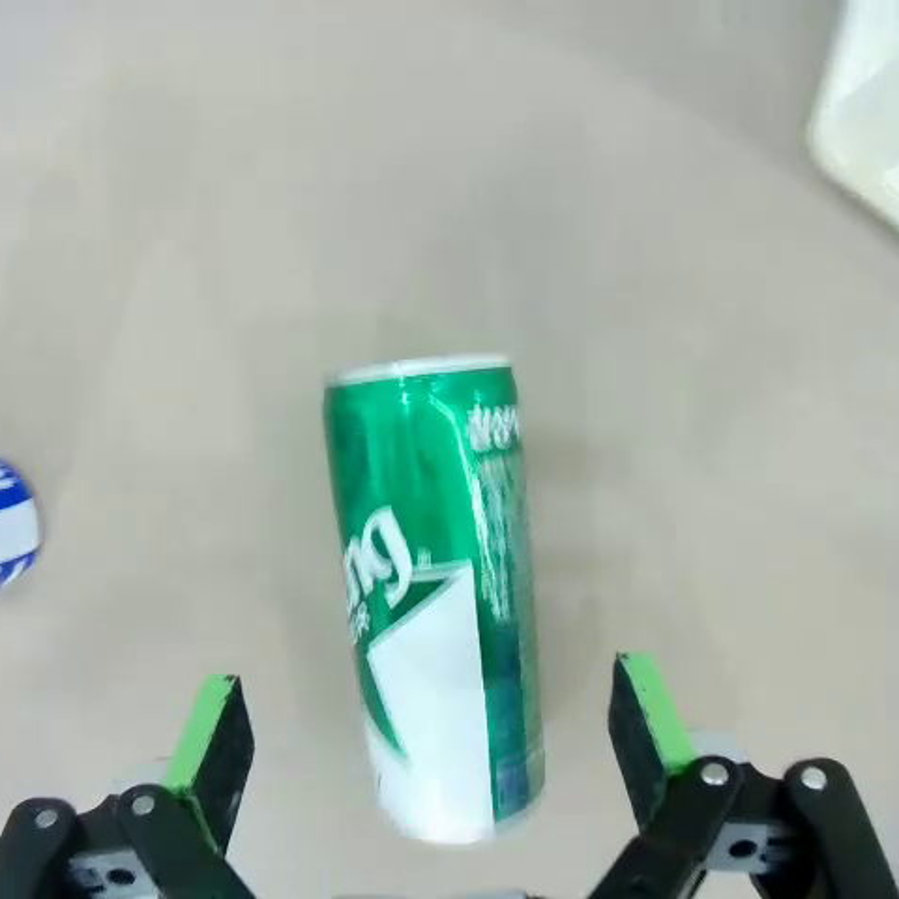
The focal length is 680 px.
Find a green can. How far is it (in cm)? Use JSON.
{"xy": [424, 450], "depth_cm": 13.8}
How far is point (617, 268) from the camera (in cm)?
18.6
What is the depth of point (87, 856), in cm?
8.4
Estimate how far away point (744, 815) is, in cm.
7.9
